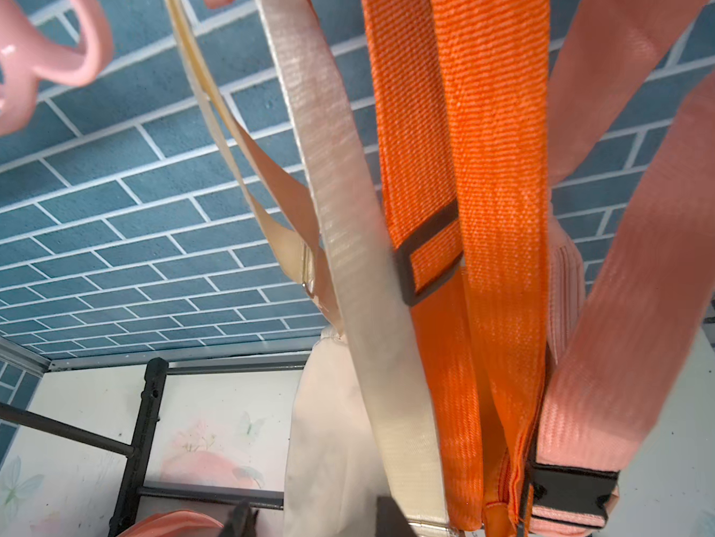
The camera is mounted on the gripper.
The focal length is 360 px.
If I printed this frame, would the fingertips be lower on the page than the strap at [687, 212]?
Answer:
yes
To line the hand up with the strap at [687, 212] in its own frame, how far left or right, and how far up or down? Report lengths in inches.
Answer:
4.3 to the right; 2.5 up
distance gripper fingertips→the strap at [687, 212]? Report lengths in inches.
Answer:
5.2
